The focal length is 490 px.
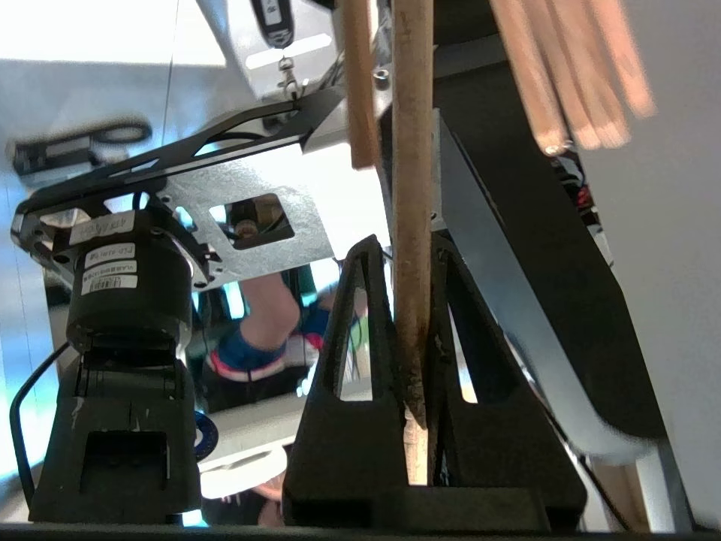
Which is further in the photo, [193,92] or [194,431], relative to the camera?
[193,92]

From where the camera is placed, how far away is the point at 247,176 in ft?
1.123

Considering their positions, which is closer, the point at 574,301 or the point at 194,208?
the point at 574,301

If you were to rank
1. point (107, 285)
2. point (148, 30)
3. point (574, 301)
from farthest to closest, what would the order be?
point (148, 30) > point (107, 285) > point (574, 301)

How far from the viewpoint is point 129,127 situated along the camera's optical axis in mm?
1315

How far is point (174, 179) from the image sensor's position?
33.5 centimetres

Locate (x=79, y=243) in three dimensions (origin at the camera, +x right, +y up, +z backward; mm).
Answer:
(-201, 19, -346)

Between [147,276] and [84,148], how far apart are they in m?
1.246

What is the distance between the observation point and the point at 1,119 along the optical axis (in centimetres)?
117.8

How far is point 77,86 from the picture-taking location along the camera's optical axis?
1.130 metres

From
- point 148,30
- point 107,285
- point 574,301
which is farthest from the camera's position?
point 148,30

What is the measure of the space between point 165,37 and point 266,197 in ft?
2.919

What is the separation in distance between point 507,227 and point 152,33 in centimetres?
104.5

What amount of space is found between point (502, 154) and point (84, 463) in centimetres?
31.7

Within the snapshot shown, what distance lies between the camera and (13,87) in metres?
1.085

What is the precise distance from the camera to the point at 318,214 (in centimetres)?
38.2

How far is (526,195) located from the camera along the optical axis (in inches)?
10.49

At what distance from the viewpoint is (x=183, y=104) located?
50.27 inches

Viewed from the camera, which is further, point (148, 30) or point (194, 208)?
point (148, 30)

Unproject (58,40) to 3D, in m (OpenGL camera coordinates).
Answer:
(-0.619, 0.471, -0.992)

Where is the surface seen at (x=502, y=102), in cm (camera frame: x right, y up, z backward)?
(8.5, 10.1, -29.7)

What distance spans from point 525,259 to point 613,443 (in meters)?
0.093

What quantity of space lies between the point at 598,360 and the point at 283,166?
228mm
